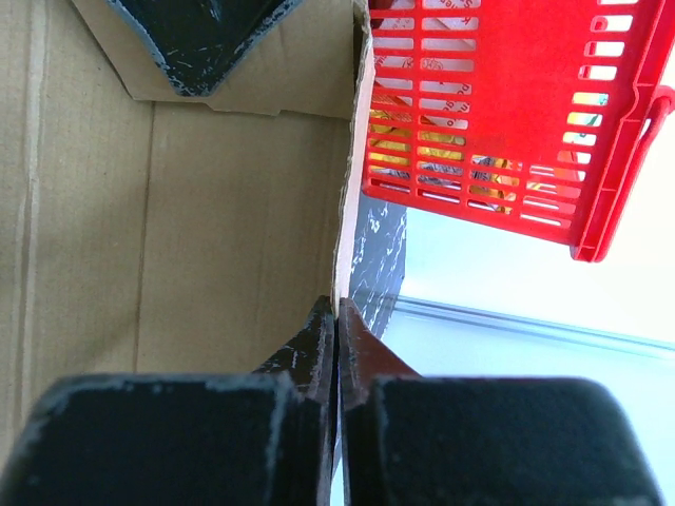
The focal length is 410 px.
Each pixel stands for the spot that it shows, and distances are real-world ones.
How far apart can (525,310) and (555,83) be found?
1.935 feet

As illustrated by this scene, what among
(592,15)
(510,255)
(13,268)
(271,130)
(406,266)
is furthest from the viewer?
(406,266)

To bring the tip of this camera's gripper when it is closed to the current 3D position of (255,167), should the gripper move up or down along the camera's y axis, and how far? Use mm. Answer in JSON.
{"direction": "up", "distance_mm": 55}

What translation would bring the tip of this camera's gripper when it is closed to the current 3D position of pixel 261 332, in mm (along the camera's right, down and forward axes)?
(-31, 11, 18)

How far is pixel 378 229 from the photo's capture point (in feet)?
1.89

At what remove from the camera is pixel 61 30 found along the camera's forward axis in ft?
0.41

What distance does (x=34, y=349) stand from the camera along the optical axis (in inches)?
5.19

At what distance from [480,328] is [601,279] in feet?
0.76

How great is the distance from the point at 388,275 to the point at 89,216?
576mm

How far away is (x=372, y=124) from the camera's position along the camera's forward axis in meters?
0.40

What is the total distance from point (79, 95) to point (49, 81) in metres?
0.01

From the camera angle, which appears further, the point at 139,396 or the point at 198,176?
the point at 198,176

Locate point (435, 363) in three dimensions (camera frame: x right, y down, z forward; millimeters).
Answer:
(171, 194, 758)

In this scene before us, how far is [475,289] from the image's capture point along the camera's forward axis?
2.700ft

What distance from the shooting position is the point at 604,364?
731mm

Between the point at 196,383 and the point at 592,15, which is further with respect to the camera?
the point at 592,15

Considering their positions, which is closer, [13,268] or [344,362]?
[344,362]

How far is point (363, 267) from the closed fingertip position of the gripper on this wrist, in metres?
0.38

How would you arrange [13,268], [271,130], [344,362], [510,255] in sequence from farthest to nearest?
[510,255]
[271,130]
[13,268]
[344,362]

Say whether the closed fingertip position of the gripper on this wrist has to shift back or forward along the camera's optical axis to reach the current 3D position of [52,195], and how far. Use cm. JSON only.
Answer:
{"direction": "back", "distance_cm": 2.0}

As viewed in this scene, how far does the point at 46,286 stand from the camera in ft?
0.43

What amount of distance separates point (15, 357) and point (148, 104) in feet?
0.33

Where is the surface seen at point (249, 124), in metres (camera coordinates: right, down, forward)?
(-0.036, -0.052, 0.163)

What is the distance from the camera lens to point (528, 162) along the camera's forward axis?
13.68 inches

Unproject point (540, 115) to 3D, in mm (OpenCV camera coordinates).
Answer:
(156, -112, 322)

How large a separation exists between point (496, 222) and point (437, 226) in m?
0.38

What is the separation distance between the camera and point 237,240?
0.17 meters
